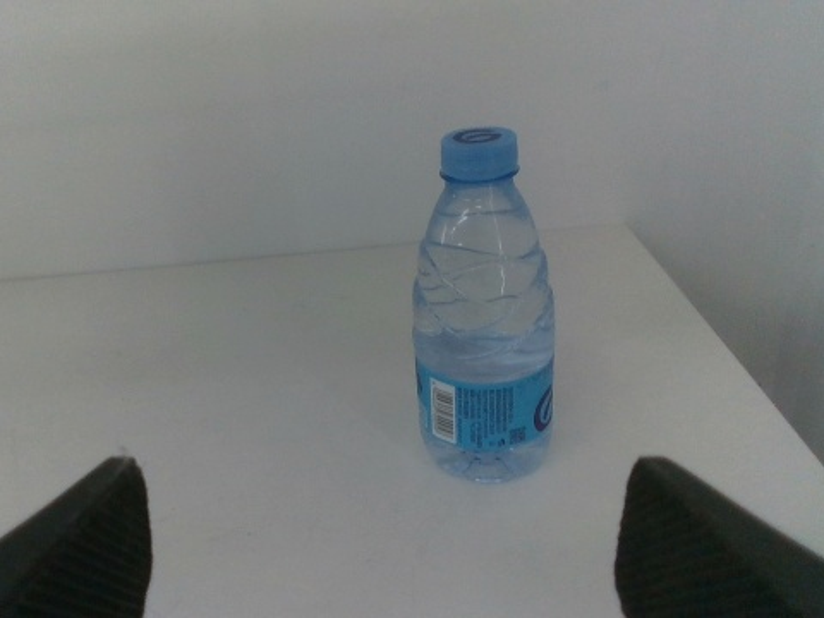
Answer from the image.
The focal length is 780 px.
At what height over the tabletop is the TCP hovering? 17.4 cm
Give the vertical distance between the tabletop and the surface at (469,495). 0.0 cm
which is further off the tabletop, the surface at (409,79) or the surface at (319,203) the surface at (409,79)
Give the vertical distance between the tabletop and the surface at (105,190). 6.5 cm
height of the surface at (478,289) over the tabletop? 10.5 cm
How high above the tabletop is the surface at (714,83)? 11.5 cm
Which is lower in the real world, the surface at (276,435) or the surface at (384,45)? the surface at (276,435)
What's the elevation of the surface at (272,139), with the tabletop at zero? 9.7 cm
